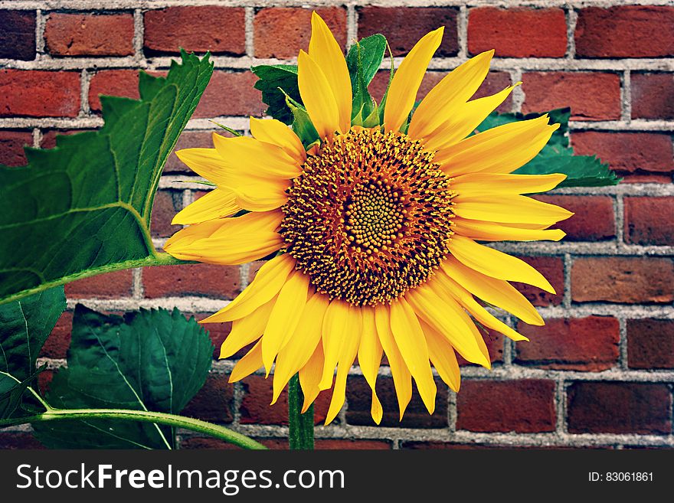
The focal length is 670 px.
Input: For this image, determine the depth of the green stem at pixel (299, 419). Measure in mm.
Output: approximately 465 millimetres
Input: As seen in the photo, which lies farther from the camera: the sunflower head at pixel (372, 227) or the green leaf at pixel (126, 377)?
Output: the green leaf
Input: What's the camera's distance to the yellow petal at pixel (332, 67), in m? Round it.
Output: approximately 0.40 metres
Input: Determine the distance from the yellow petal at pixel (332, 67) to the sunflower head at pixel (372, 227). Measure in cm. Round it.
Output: approximately 10 centimetres
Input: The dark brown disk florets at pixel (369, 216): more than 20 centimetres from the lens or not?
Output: yep
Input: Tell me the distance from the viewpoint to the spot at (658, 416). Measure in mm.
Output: approximately 755 millimetres
